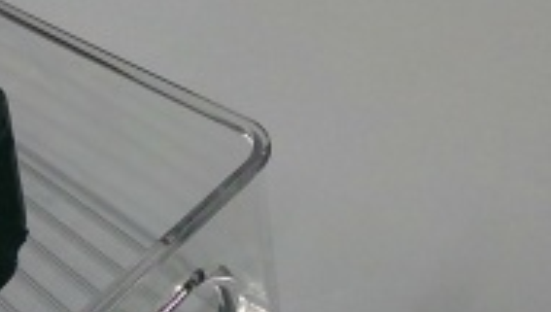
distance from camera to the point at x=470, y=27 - 28.3 cm
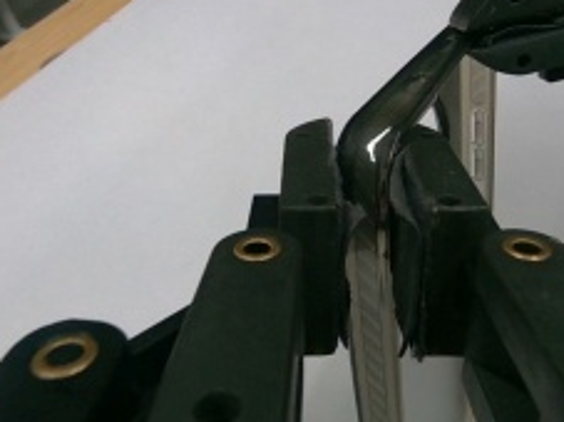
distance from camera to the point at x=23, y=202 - 35.4 cm
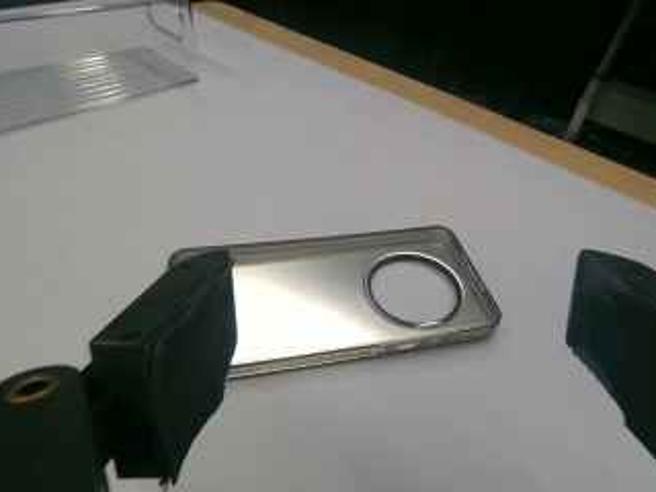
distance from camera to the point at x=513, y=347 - 22.3 cm
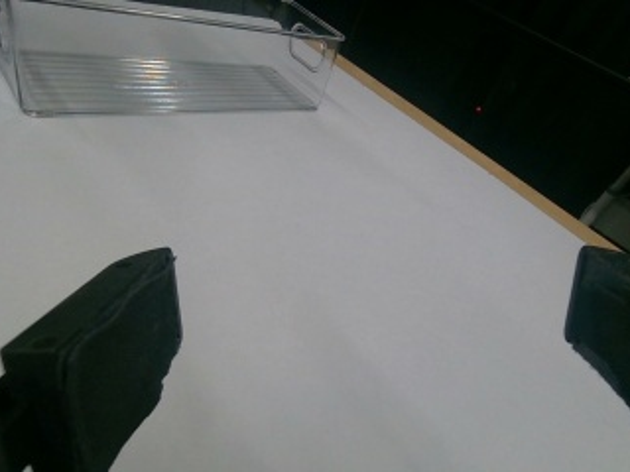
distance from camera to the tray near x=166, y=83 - 35.0 cm
